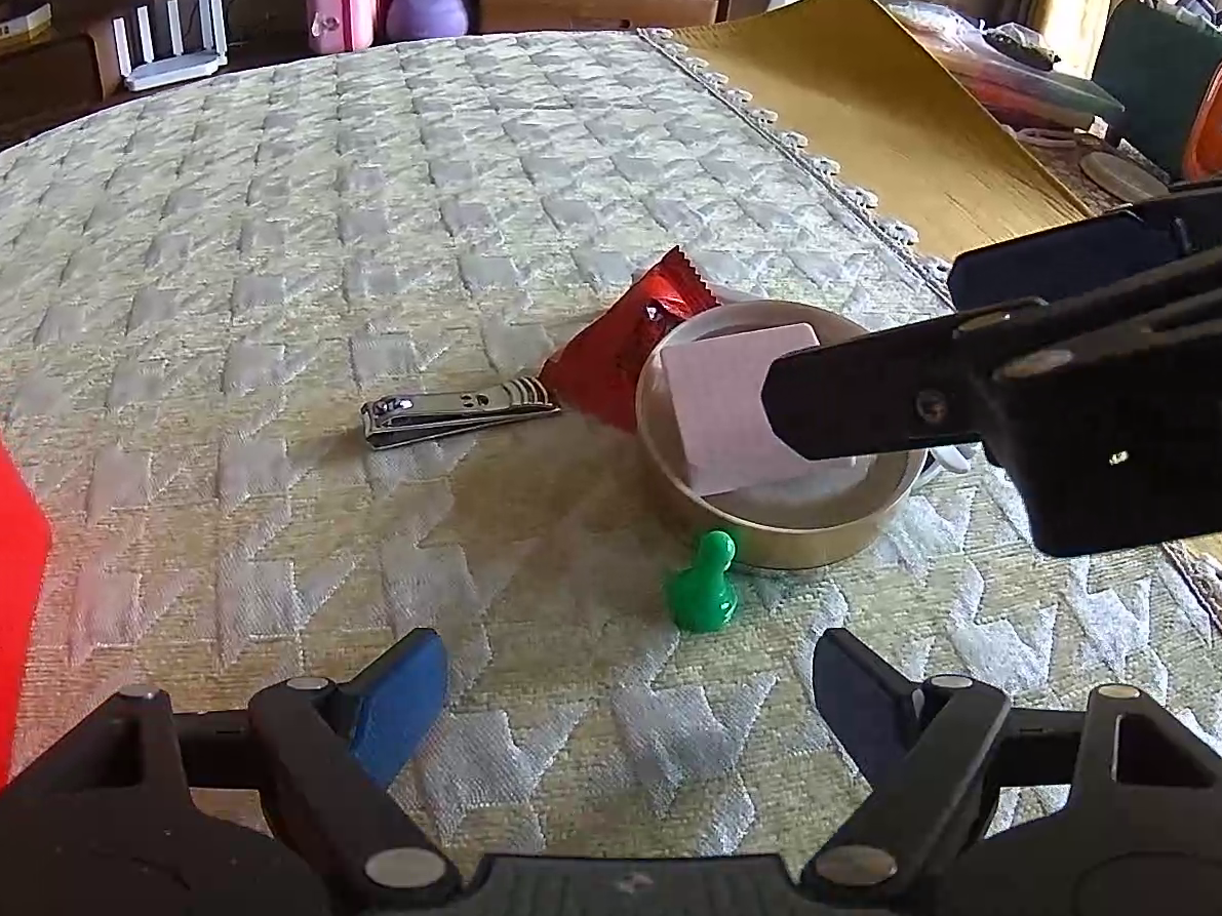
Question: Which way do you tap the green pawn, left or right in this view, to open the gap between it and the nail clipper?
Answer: right

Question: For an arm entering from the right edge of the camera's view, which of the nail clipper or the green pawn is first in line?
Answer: the green pawn

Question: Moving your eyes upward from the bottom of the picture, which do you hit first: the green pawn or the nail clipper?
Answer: the green pawn

